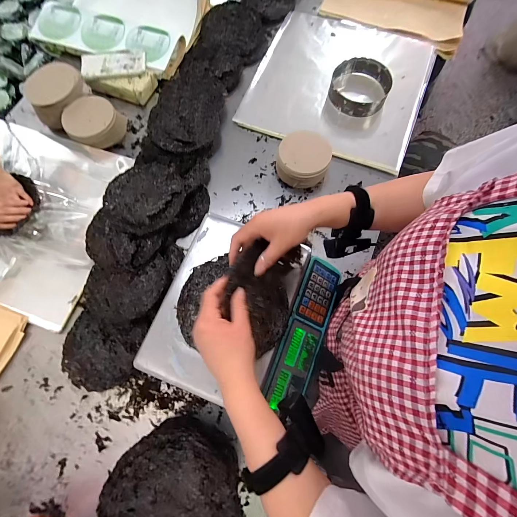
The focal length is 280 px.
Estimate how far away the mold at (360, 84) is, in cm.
86.1
